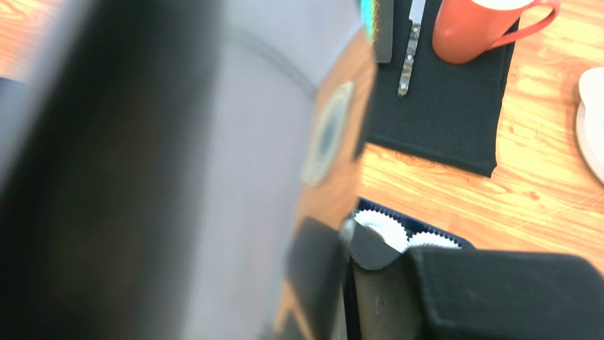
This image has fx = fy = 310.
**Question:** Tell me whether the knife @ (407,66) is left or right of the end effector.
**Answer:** right

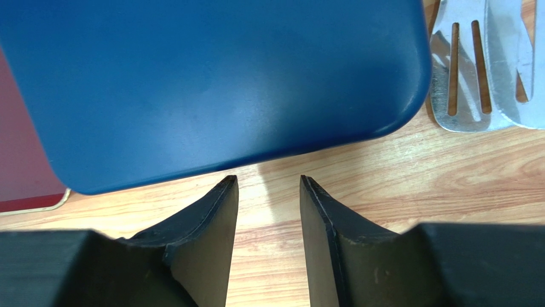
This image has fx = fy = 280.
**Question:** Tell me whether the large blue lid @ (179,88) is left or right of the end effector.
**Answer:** left

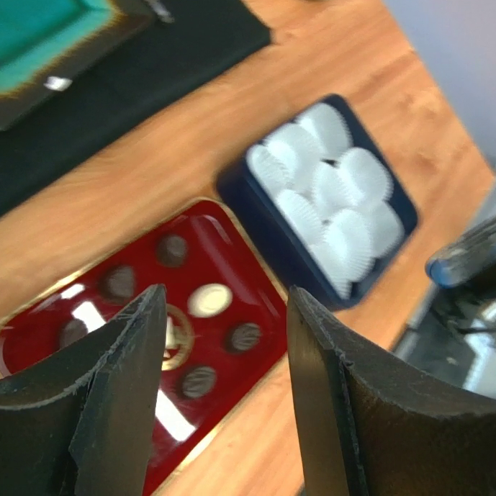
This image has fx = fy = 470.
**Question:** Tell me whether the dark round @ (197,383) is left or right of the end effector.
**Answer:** left

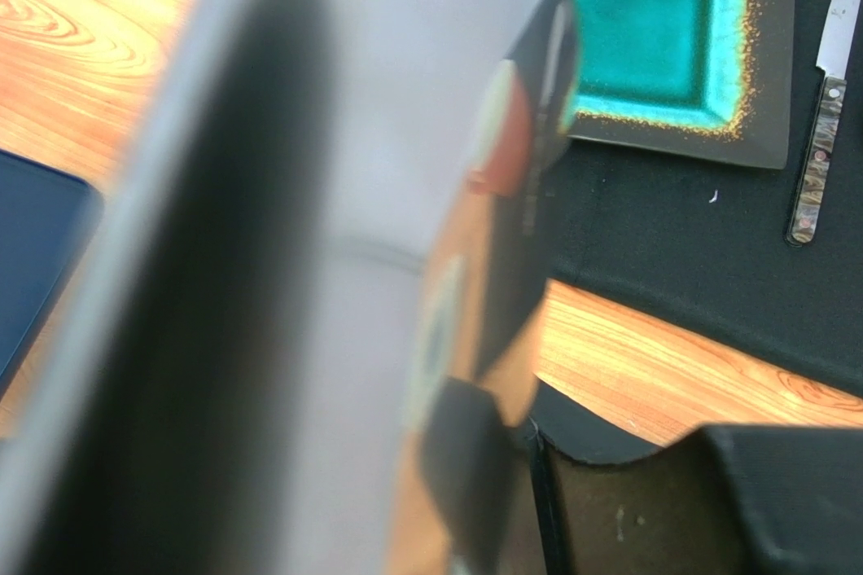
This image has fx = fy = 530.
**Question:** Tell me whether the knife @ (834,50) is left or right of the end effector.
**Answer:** right

